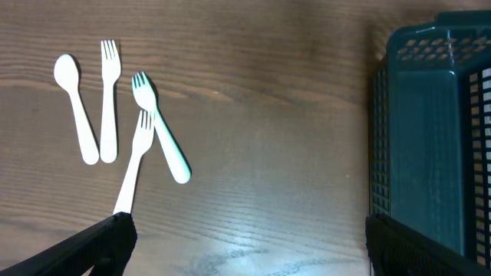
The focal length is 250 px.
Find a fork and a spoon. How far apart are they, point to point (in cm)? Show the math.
Fork: pixel (111, 64), depth ≈ 34.0 cm
Spoon: pixel (65, 71), depth ≈ 34.5 cm
Difference in the image plane ≈ 6.8 cm
Depth difference = 34.5 - 34.0 = 0.5 cm
Total distance = sqrt(difference in the image plane^2 + depth difference^2) = sqrt(6.8^2 + 0.5^2) = 6.8 cm
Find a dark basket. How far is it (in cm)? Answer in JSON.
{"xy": [430, 102], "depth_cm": 29.4}
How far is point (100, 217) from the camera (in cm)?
33.1
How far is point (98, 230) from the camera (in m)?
0.08
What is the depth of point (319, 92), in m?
0.31
